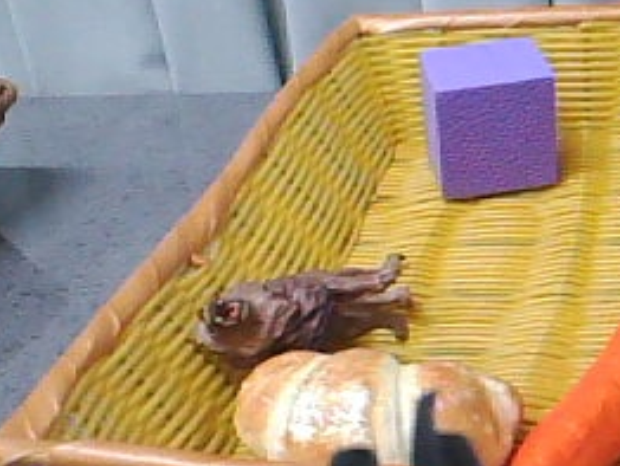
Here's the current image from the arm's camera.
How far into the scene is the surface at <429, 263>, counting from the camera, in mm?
545 millimeters

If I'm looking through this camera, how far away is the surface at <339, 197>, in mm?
585 millimeters

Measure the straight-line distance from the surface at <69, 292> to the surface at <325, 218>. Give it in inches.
5.3 inches

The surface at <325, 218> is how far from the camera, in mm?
568 millimeters

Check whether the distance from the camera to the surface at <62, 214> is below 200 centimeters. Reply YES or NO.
YES

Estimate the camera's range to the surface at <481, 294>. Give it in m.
0.517 meters

